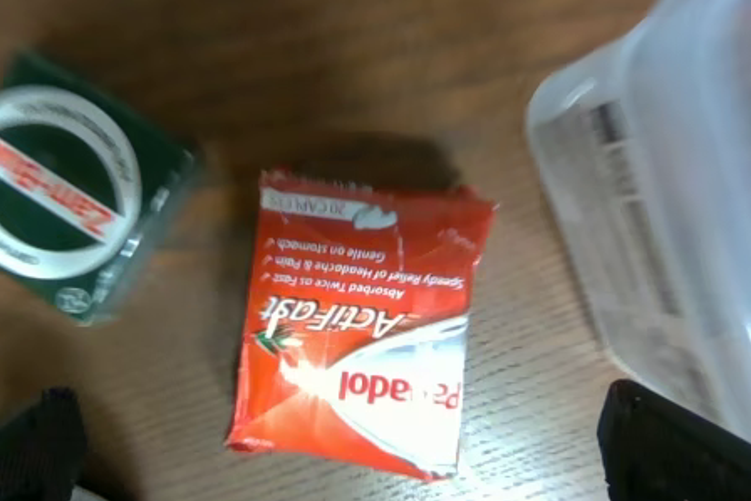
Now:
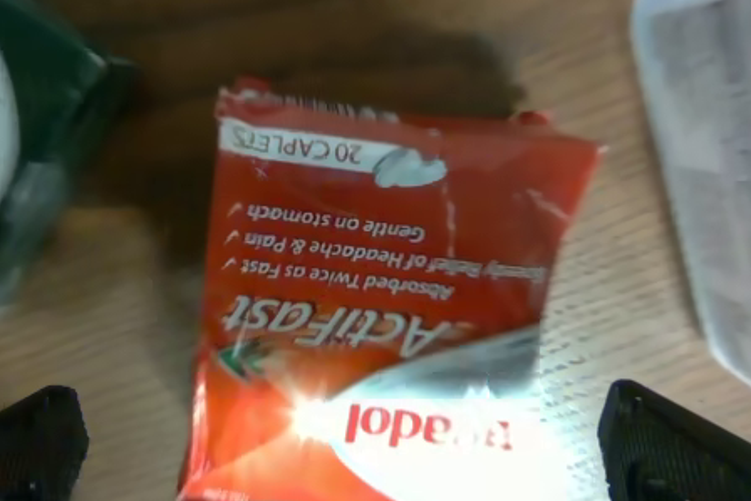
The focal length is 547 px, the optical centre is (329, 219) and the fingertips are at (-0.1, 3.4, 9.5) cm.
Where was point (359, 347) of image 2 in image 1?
[346, 331]
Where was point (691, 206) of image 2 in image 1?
[576, 248]
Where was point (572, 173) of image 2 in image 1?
[478, 220]
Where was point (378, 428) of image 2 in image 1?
[360, 388]
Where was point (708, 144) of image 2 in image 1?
[572, 204]
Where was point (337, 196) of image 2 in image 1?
[331, 234]
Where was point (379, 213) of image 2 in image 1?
[357, 244]
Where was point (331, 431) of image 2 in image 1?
[329, 391]
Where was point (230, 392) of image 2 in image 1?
[264, 363]
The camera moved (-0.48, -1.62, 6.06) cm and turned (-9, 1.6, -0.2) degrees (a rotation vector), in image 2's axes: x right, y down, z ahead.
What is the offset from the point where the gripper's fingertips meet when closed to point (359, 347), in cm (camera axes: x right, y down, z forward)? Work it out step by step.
Match in image 1: (346, 331)
Lens distortion: small
Corrected for the turn = (346, 331) rotated by (9, -1.6, 0.2) degrees = (330, 244)
Shift in y = 244 - 347 = -103 px
Pixels from centre = 244 - 219 = 25 px
Depth = (focal length * move down - pixels from centre * move ahead) / shift = (547 * (-1.62) - 25 * 6.06) / (-103) = (-886.14 - 151.5) / (-103) = -1037.64 / (-103) = 10.1 cm
Right of the camera = (x - centre x) * depth / focal length = (359 - 329) * 10.1 / 547 = 0.6 cm
Down from the camera = (y - centre y) * depth / focal length = (347 - 219) * 10.1 / 547 = 2.4 cm
Offset = (right, down, depth) - fingertips = (0.6, 2.4, 10.1) - (-0.1, 3.4, 9.5) = (0.7, -1.0, 0.6) cm
Would closing now pinch that exact spot? maybe
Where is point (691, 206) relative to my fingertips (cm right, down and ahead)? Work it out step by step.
Match in image 1: (576, 248)
Lens distortion: small
Corrected for the turn = (576, 248) rotated by (9, -1.6, 0.2) degrees = (559, 163)
Shift in x = 559 - 691 = -132 px
Pixels from centre = 559 - 329 = 230 px
Depth = (focal length * move right - pixels from centre * move ahead) / shift = (547 * (-0.48) - 230 * 6.06) / (-132) = (-262.56 - 1393.8) / (-132) = -1656.36 / (-132) = 12.5 cm
Right of the camera = (x - centre x) * depth / focal length = (691 - 329) * 12.5 / 547 = 8.3 cm
Down from the camera = (y - centre y) * depth / focal length = (206 - 219) * 12.5 / 547 = -0.3 cm
Offset = (right, down, depth) - fingertips = (8.3, -0.3, 12.5) - (-0.1, 3.4, 9.5) = (8.4, -3.7, 3.0) cm
Would closing now pinch that exact spot? no
